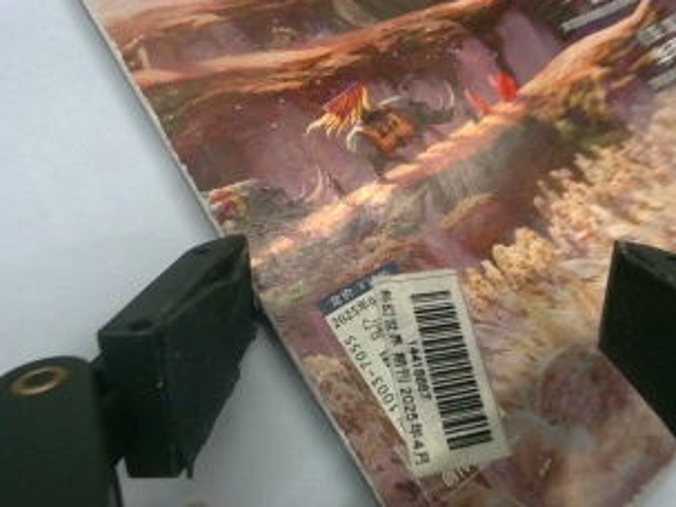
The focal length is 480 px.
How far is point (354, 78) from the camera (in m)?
0.134
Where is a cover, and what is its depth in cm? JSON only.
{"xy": [474, 123], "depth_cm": 13.3}
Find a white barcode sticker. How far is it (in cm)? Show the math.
Location: (452, 428)
Opposite edges: (418, 274), (461, 465)
Span in pixels = sqrt((461 - 418)**2 + (465 - 274)**2) = 196 px
Real span ~ 3.9 cm
Depth = focal length * real span / span in pixels = 480 * 3.9 / 196 = 9.6 cm
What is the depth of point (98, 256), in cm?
10.3
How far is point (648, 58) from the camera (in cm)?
16.1
